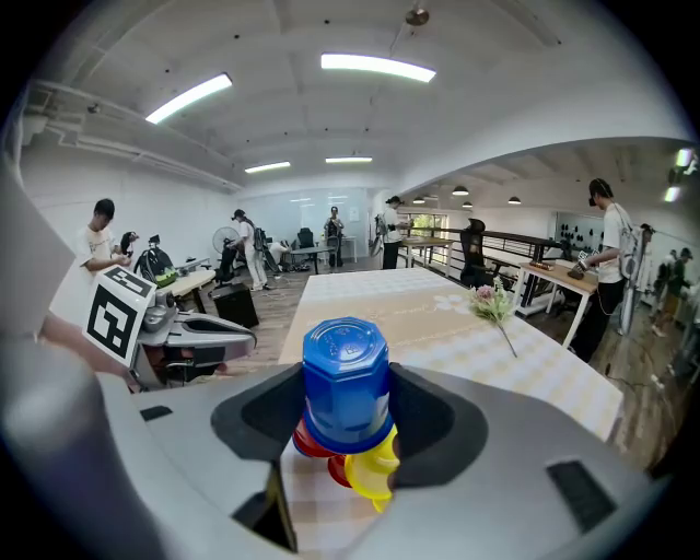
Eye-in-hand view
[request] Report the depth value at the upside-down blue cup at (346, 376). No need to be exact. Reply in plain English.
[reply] The distance from the camera to the upside-down blue cup at (346, 376) is 3 inches.
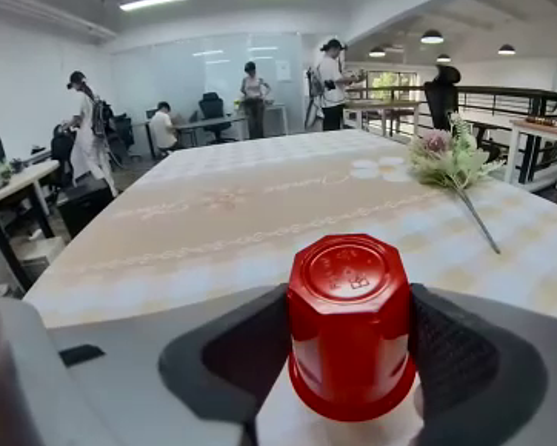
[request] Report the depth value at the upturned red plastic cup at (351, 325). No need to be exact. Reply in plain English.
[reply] The distance from the camera to the upturned red plastic cup at (351, 325) is 3 inches.
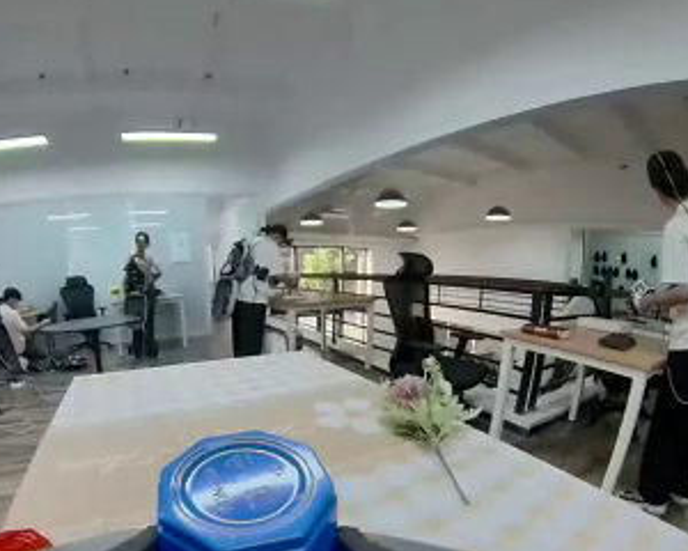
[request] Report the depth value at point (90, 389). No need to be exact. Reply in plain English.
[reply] The distance from the camera to point (90, 389) is 28 inches.
